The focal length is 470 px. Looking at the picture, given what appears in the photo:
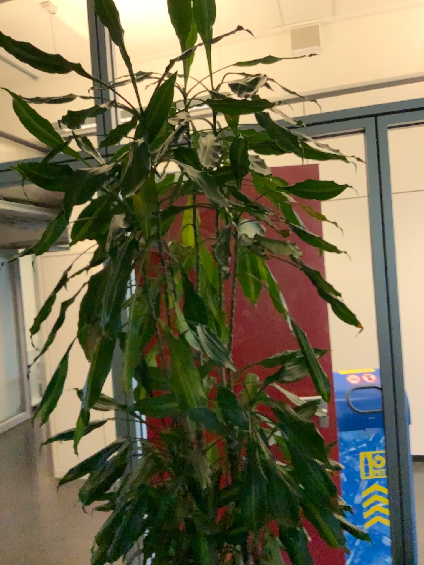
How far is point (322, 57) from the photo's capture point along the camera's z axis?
381 centimetres

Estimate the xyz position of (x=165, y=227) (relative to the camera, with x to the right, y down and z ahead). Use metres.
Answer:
(-0.10, -0.11, 1.10)

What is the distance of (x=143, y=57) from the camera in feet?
13.0

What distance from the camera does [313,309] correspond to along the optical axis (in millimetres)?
2199

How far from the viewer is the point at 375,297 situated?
1.72 meters

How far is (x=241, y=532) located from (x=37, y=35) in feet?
12.2

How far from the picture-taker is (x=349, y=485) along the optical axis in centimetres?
219

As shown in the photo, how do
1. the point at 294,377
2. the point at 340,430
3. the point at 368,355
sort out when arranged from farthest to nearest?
the point at 368,355, the point at 340,430, the point at 294,377

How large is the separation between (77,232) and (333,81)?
134 inches

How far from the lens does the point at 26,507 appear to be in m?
3.43

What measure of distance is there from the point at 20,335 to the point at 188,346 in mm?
2332

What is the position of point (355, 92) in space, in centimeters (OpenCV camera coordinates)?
(114, -145, 374)

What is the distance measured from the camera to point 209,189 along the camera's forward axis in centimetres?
87

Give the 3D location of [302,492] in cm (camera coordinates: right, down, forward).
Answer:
(20, 46, 102)

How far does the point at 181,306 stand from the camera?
3.98 ft

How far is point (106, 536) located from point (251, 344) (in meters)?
1.18

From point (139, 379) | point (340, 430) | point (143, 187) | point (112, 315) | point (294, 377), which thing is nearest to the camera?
point (112, 315)

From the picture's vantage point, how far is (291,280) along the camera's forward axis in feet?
7.12

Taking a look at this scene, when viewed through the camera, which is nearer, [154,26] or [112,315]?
[112,315]

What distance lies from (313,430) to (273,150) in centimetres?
60

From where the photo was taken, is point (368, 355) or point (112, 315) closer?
point (112, 315)

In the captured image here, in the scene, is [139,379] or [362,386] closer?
[139,379]

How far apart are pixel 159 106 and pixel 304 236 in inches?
17.7
